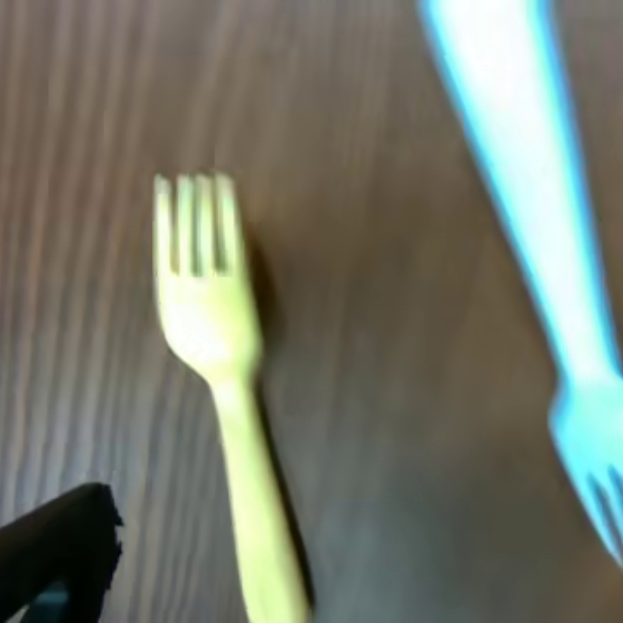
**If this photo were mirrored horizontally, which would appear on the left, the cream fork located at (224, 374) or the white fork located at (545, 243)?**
the white fork

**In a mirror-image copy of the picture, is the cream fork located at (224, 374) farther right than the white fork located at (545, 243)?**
yes

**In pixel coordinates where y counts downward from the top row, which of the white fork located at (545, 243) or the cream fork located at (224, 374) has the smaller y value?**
the white fork

